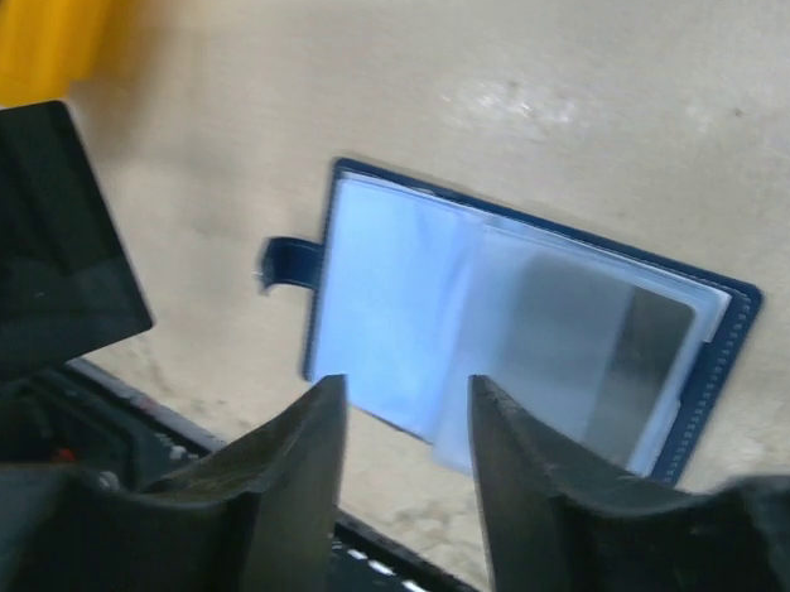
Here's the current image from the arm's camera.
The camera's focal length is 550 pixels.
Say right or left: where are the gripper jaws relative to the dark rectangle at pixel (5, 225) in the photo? Right.
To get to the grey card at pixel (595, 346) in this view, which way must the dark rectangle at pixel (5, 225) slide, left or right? Right.
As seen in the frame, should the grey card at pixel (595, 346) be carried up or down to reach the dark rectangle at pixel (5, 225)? Up.
